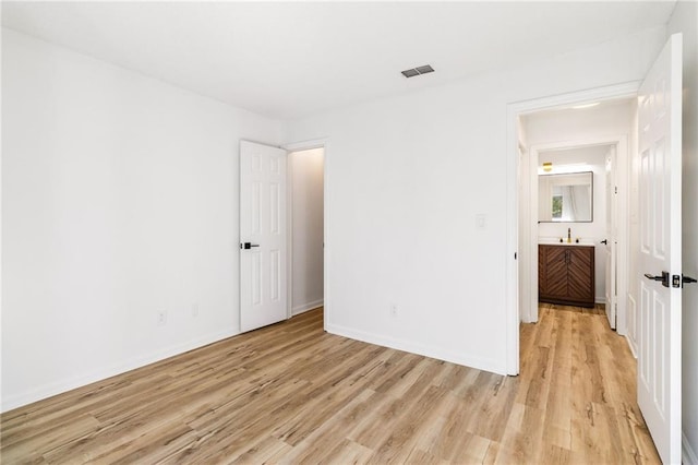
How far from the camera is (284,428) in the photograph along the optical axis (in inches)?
82.6

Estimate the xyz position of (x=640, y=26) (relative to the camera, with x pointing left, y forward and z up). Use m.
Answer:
(-1.86, 2.24, 1.31)

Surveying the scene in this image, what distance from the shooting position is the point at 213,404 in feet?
7.79

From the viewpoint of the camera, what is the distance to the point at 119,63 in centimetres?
277

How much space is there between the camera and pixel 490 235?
290 centimetres

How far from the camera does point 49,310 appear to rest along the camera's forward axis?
2.46m

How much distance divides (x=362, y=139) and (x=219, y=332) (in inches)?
98.1

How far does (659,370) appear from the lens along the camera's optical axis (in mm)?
1795

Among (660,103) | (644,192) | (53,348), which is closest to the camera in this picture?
(660,103)

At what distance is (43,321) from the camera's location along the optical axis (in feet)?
7.97

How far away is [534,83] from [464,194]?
993 millimetres

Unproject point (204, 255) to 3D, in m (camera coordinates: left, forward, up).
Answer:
(1.45, 3.51, -0.23)

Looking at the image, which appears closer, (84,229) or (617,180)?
(84,229)

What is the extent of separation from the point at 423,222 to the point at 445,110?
1010 millimetres

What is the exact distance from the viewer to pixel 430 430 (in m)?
2.07

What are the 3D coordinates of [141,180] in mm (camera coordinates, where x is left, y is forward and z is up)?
(1770, 2986, 441)

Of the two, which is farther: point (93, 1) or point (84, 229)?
point (84, 229)

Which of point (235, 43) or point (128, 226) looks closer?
point (235, 43)

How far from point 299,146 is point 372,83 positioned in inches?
52.8

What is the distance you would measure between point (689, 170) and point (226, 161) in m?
3.62

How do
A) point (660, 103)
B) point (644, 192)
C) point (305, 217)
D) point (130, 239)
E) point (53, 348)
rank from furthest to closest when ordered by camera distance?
point (305, 217) > point (130, 239) > point (53, 348) > point (644, 192) > point (660, 103)

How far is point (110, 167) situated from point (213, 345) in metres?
1.86

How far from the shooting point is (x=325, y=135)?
391cm
